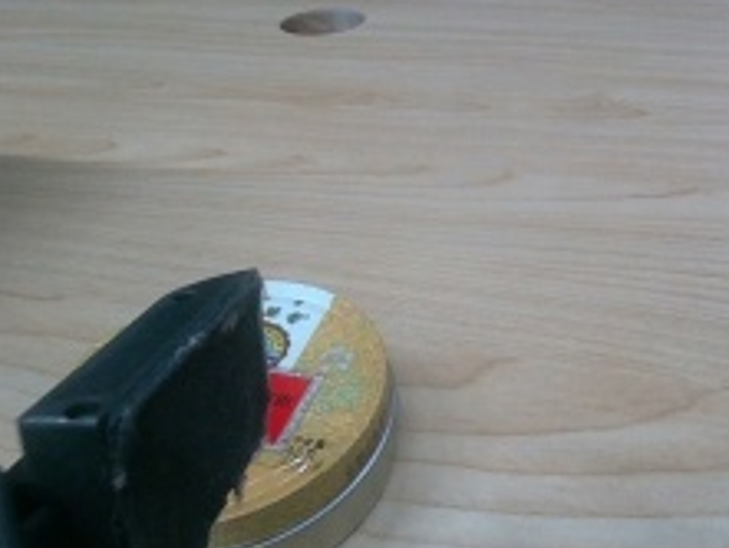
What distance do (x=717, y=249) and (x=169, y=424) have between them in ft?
0.624

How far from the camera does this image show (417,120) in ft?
1.012

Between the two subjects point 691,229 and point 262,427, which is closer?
point 262,427

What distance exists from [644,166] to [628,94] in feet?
0.227

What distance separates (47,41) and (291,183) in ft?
0.800

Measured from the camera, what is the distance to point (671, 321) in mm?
188

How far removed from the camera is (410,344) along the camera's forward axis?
0.636ft

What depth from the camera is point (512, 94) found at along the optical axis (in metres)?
0.321

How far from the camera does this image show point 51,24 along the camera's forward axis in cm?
46.6

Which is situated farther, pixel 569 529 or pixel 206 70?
pixel 206 70

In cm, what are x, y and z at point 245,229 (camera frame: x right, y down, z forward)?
(-3.9, -1.5, 25.2)

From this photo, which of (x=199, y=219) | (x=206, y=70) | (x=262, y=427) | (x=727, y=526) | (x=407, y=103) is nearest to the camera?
(x=262, y=427)

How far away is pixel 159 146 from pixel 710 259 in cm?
22.1

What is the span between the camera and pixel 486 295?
0.206 m

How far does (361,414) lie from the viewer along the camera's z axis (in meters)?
0.143

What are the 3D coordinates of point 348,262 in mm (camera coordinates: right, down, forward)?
(-4, -4, 228)

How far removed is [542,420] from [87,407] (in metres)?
0.121

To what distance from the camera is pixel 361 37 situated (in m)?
0.401

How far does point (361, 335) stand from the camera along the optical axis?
6.40 inches

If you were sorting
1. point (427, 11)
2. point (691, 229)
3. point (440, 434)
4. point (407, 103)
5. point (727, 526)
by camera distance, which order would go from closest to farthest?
point (727, 526) < point (440, 434) < point (691, 229) < point (407, 103) < point (427, 11)

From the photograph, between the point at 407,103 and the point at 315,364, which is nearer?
the point at 315,364

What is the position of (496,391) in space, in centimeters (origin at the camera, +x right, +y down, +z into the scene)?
(3.3, 2.9, 17.6)

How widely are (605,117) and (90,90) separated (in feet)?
0.802
